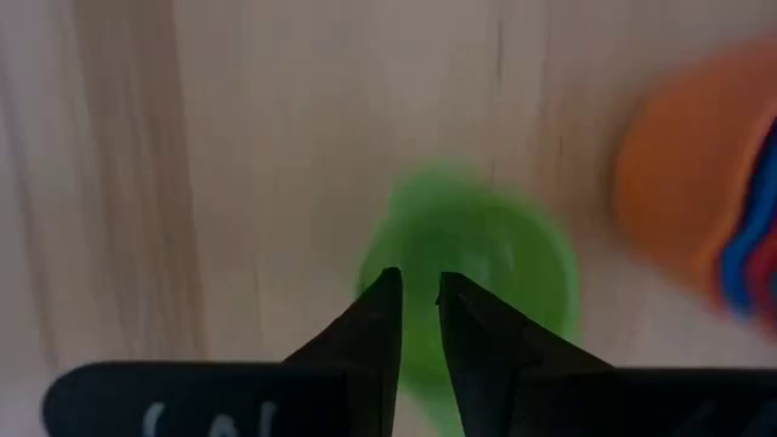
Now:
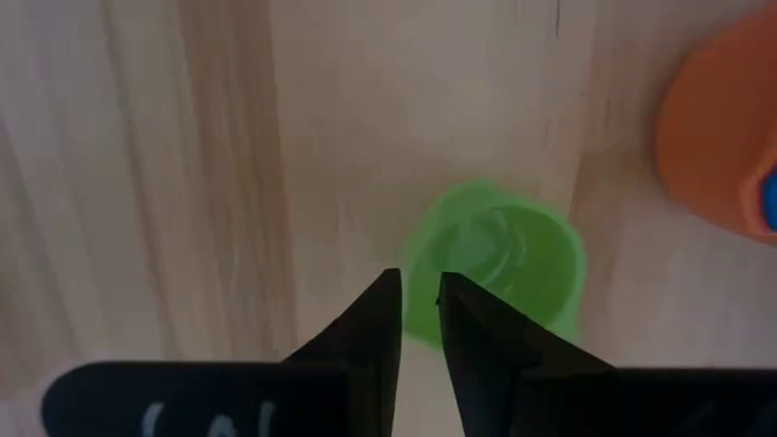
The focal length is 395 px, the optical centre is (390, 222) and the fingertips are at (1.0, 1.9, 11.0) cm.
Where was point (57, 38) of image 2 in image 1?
out of view
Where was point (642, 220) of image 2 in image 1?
[603, 278]
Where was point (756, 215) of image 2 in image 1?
[711, 280]
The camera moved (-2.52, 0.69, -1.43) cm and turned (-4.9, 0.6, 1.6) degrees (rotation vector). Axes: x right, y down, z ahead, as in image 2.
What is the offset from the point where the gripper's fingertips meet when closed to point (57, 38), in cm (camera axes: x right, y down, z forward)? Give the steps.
In image 1: out of view, so can't triangulate
Estimated depth ≈ 11.7 cm
Right of the camera = (x - centre x) * depth / focal length = (57 - 390) * 11.7 / 395 = -9.9 cm
Down from the camera = (y - centre y) * depth / focal length = (38 - 222) * 11.7 / 395 = -5.5 cm
Offset = (right, down, depth) - fingertips = (-9.9, -5.5, 11.7) - (1.0, 1.9, 11.0) = (-10.9, -7.4, 0.7) cm
Between the fingers? no
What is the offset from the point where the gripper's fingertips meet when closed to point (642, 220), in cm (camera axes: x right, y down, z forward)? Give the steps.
In image 1: (603, 278)
Lens distortion: small
Corrected for the turn = (603, 278) rotated by (4.9, -0.6, -1.6) degrees = (597, 238)
Shift in x = 597 - 642 = -45 px
Pixels from centre = 597 - 390 = 207 px
Depth = (focal length * move right - pixels from centre * move ahead) / shift = (395 * (-2.52) - 207 * (-1.43)) / (-45) = (-995.4 - (-296.01)) / (-45) = -699.39 / (-45) = 15.5 cm
Right of the camera = (x - centre x) * depth / focal length = (642 - 390) * 15.5 / 395 = 9.9 cm
Down from the camera = (y - centre y) * depth / focal length = (220 - 222) * 15.5 / 395 = -0.1 cm
Offset = (right, down, depth) - fingertips = (9.9, -0.1, 15.5) - (1.0, 1.9, 11.0) = (8.9, -2.0, 4.5) cm
Between the fingers? no
